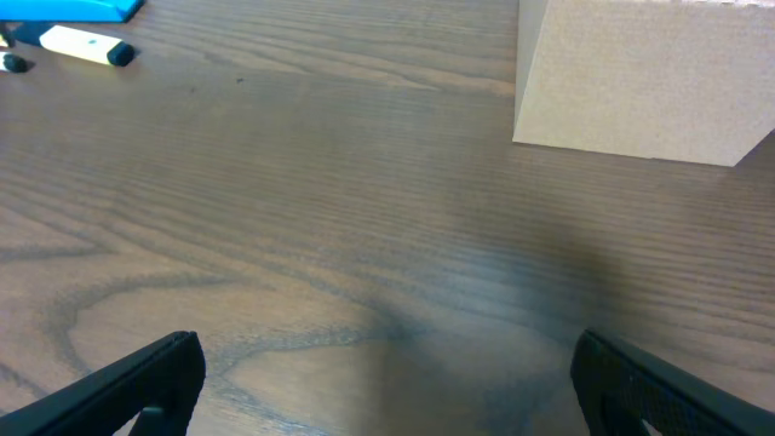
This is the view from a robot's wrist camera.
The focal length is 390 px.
Relative to the hand, does the box at (647, 73) fall on the left or right?

right

Along the tool's pointing axis, how far past the tip is the box at (647, 73)? Roughly is fine.

6 inches

